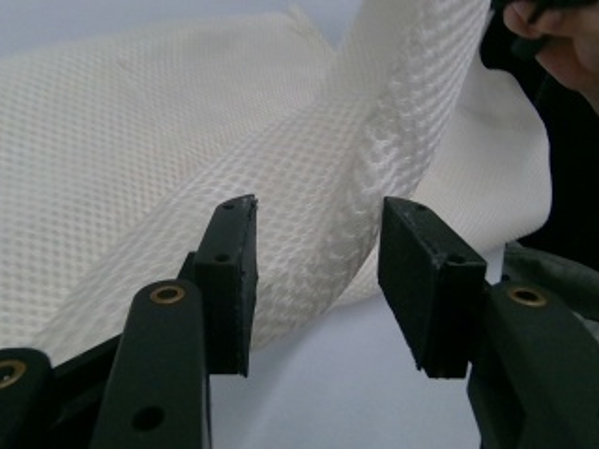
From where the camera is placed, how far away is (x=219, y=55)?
0.931ft

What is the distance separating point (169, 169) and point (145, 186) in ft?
0.058

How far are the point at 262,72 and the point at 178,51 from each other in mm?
66

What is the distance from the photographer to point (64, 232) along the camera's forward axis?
0.172 meters

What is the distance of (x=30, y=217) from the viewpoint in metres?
0.167

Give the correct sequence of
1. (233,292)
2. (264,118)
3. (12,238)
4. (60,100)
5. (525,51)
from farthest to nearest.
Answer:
(525,51) → (264,118) → (60,100) → (12,238) → (233,292)

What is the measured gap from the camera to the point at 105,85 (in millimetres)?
218

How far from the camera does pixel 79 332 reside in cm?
14.2

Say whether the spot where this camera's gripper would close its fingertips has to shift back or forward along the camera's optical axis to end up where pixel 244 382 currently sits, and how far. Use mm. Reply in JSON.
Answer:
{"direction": "forward", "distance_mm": 71}

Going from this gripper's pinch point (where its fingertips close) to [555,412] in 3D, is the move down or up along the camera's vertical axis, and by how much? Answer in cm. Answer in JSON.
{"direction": "down", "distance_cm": 2.1}

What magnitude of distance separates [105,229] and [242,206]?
0.106 m

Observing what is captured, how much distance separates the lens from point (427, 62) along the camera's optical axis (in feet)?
0.480

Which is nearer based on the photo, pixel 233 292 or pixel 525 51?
pixel 233 292

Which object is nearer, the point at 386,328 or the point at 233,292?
the point at 233,292

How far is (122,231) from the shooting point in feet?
0.609

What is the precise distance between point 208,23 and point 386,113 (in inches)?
8.08

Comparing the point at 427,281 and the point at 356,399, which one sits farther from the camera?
the point at 356,399

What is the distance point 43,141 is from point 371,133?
0.503 feet

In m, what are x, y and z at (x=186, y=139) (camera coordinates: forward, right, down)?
(0.230, -0.065, -0.049)

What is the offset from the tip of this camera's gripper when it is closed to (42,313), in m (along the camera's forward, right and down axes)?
(0.041, -0.105, 0.033)

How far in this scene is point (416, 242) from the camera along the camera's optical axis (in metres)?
0.087

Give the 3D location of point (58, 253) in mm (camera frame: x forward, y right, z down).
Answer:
(167, -102, 12)

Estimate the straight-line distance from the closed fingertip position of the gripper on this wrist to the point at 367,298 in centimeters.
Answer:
14.7

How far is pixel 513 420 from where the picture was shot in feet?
0.217

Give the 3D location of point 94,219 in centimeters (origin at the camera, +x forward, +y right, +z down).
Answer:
(18.2, -9.4, -0.2)

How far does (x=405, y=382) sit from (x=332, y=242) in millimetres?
135

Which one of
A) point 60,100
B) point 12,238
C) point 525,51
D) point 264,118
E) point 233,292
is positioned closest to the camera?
point 233,292
